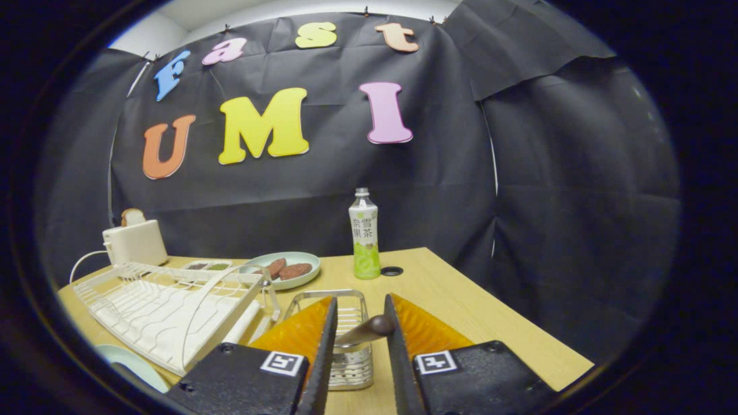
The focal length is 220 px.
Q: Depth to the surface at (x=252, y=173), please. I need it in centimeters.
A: 66.7
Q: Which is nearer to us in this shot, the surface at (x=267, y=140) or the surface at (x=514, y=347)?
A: surface at (x=514, y=347)
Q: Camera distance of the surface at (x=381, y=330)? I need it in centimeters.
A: 10.1
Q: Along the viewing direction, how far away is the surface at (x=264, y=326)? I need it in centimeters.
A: 24.5
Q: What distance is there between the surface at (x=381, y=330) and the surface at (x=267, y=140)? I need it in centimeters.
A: 75.6
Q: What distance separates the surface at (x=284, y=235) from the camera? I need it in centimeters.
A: 69.8
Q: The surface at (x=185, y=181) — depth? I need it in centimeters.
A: 60.9
